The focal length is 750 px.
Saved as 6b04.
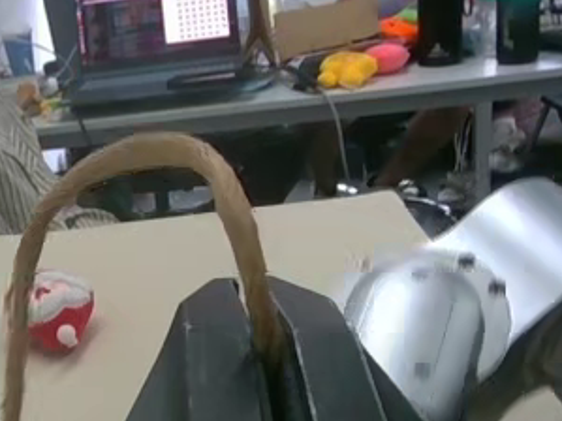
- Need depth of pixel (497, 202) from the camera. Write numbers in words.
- twenty-seven centimetres
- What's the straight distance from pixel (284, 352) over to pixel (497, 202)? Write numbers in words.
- twenty-one centimetres
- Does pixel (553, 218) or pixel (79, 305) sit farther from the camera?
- pixel (79, 305)
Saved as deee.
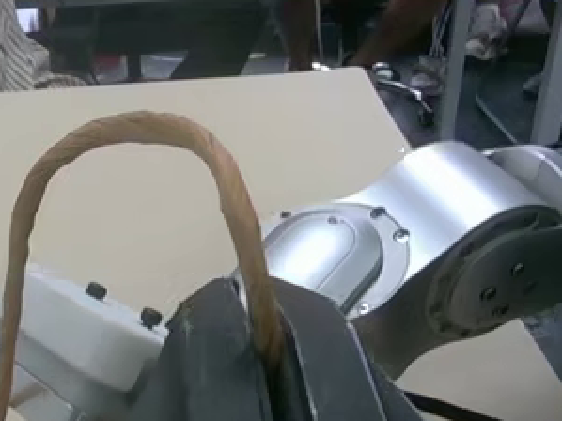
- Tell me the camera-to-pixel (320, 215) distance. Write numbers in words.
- twenty-seven centimetres
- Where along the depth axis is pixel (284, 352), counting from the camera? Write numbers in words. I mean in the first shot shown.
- eight centimetres
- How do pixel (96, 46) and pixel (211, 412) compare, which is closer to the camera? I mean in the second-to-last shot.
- pixel (211, 412)
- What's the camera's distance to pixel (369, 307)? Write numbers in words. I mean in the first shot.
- twenty-two centimetres
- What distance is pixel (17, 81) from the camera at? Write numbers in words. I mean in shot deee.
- ninety-seven centimetres
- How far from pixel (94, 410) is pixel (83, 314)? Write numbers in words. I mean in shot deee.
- two centimetres
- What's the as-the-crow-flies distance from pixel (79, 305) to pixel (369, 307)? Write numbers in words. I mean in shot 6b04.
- thirty-four centimetres
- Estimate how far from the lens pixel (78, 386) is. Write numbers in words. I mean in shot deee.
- sixteen centimetres
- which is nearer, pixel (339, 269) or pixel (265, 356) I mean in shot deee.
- pixel (265, 356)
